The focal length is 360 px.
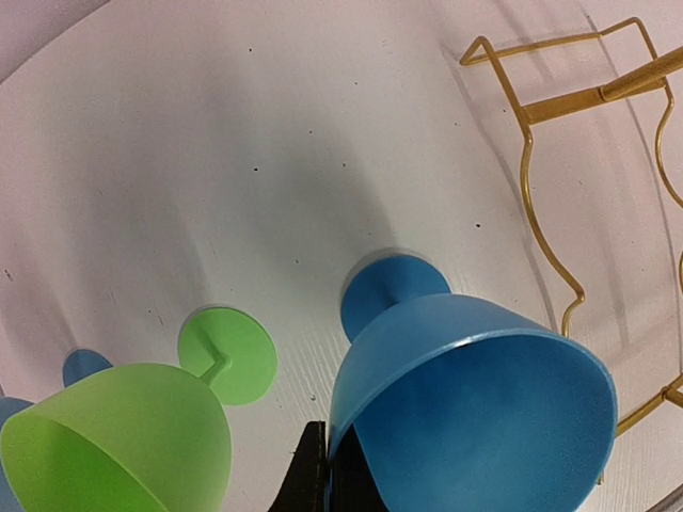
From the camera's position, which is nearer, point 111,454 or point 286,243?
point 111,454

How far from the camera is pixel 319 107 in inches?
9.04

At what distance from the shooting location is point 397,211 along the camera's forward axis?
0.232m

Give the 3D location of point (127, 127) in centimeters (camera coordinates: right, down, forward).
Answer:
(-15.6, -9.3, 23.6)

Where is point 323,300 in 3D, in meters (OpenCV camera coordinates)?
(-0.005, 0.033, 0.238)

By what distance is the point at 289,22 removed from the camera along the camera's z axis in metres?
0.226

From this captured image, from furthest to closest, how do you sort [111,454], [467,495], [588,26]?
[588,26] → [467,495] → [111,454]

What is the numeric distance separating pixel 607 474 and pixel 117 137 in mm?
535

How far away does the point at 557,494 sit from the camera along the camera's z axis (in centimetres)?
8.2

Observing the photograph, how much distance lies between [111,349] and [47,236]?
113 mm

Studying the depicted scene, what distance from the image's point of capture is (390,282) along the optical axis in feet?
0.767

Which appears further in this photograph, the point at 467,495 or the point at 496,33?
the point at 496,33

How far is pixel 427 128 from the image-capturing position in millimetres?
227

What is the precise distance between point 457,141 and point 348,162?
0.075 m

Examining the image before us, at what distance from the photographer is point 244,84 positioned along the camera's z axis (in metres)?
0.231

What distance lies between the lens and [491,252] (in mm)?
231

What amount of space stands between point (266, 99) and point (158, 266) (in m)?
0.140

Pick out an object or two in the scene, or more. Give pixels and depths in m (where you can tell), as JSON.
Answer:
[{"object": "blue glass", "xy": [470, 411]}, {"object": "green glass", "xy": [117, 443]}, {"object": "rack", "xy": [525, 172], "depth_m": 0.209}]
